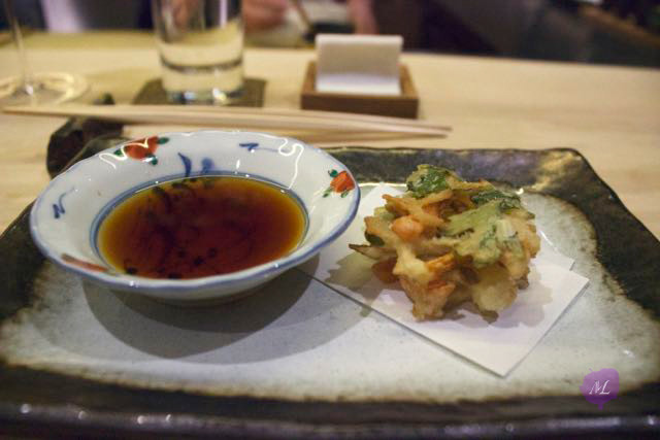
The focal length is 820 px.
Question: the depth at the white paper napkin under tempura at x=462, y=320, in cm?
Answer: 29.8 cm

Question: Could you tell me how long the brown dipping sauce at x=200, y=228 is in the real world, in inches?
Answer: 3.3 in

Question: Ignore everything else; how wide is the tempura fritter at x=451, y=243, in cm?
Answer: 6.1 cm

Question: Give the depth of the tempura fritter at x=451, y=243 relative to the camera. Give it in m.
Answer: 0.295 m

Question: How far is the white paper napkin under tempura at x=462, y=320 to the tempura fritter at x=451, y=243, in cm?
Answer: 2.9 cm

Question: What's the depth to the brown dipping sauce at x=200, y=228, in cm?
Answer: 33.8 cm

